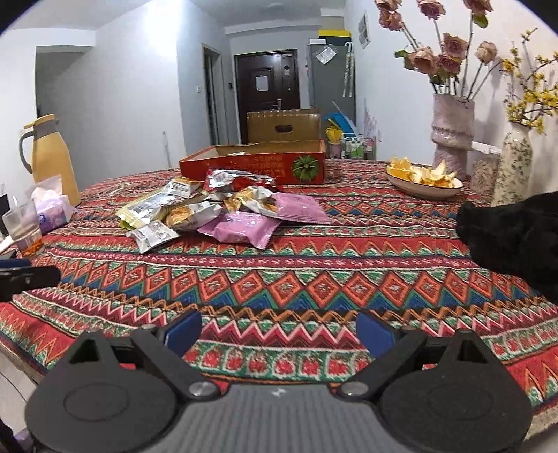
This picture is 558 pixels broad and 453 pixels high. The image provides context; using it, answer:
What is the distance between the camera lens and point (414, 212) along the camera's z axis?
377 millimetres

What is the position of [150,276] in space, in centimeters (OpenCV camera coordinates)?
(-14.7, 2.8, 26.8)

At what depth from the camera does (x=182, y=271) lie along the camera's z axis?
0.901 feet

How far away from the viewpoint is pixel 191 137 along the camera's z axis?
2.807 meters

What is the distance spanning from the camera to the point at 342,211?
0.391 m

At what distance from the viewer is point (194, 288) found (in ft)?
0.812

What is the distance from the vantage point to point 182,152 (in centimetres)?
269.1

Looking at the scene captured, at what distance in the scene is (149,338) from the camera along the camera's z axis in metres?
0.077

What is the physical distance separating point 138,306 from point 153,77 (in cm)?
314.1

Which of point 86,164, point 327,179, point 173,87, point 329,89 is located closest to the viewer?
point 327,179

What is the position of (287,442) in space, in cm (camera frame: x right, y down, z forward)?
(0.1, 3.6, 3.9)

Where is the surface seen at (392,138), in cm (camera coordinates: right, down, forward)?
(72.1, -72.7, 143.3)

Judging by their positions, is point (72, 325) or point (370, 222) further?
point (370, 222)

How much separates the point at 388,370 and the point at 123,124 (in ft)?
11.671

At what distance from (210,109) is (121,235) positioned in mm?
3727

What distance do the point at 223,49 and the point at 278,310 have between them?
4804 millimetres

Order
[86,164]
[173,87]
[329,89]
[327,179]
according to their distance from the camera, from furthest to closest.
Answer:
[86,164] → [329,89] → [173,87] → [327,179]

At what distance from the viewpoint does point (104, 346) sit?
6.7 centimetres

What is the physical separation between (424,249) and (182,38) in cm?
334.3

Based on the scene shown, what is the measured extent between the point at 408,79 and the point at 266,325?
1.426 meters

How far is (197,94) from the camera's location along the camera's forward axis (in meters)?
2.771

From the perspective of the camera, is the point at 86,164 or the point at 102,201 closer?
the point at 102,201

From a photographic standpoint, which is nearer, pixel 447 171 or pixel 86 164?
pixel 447 171
